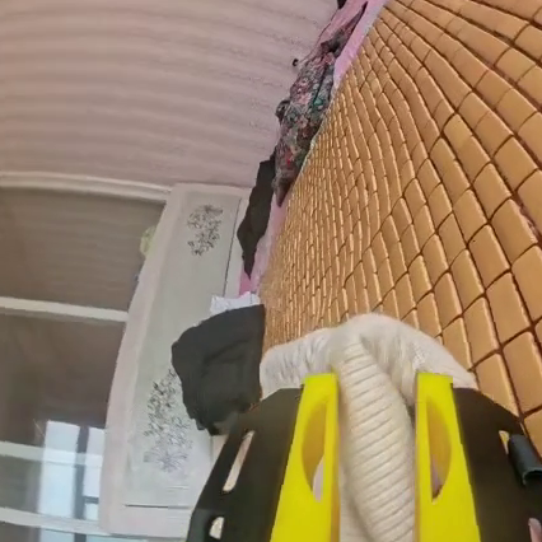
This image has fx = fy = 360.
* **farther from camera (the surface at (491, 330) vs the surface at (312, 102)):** surface at (312, 102)
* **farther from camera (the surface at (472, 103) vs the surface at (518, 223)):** surface at (472, 103)
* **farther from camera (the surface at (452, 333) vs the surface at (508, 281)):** surface at (452, 333)
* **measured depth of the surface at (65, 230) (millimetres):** 2457
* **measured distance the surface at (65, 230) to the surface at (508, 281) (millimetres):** 2808
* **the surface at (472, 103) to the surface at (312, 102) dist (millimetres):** 725
